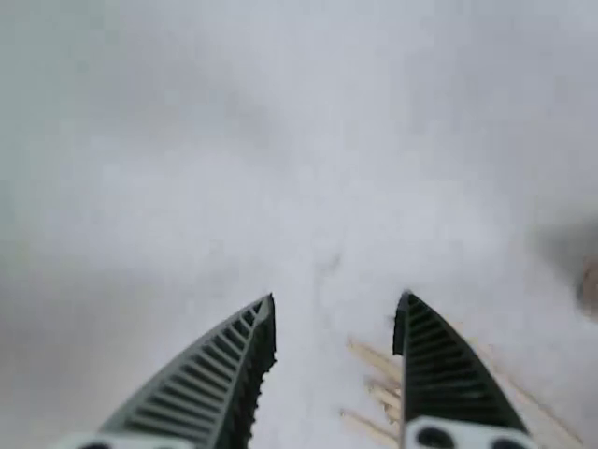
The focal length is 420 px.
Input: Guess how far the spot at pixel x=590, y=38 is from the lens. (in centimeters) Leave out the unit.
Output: 19.0
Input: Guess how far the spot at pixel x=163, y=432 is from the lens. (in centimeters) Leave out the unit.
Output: 7.9
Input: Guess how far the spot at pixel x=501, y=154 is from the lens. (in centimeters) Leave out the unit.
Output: 19.8
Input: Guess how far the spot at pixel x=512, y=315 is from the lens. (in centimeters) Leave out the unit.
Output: 21.9
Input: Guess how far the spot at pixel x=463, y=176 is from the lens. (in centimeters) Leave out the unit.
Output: 20.0
